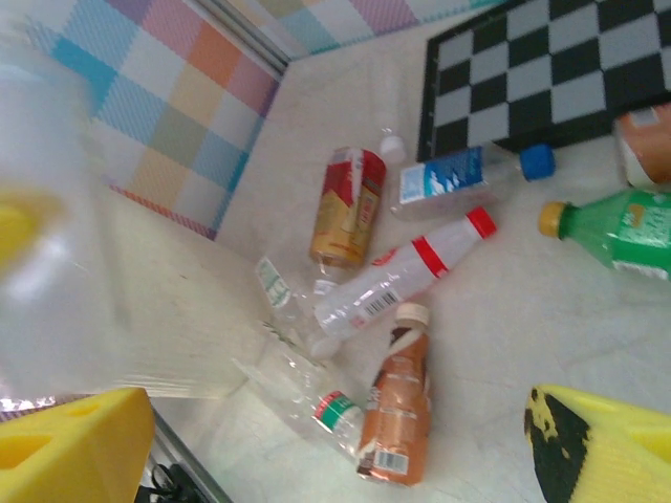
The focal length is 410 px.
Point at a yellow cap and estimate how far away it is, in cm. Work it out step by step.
Pixel: (550, 214)
Endpoints: (546, 235), (555, 201)
Size in pixels = √((555 − 546)² + (235 − 201)²) = 35 px
Actual size ≈ 2.8 cm
Distance = focal length × actual size ÷ size in pixels = 410 × 2.8 ÷ 35 = 32.8 cm
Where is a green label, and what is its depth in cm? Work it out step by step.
Pixel: (642, 243)
Endpoints: (640, 272), (646, 193)
Size in pixels = √((646 − 640)² + (272 − 193)²) = 79 px
Actual size ≈ 5.5 cm
Distance = focal length × actual size ÷ size in pixels = 410 × 5.5 ÷ 79 = 28.5 cm
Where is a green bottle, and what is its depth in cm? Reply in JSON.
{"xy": [623, 227], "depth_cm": 28.5}
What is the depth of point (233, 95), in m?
0.823
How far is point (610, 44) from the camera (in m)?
0.355
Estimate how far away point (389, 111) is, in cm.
51.4
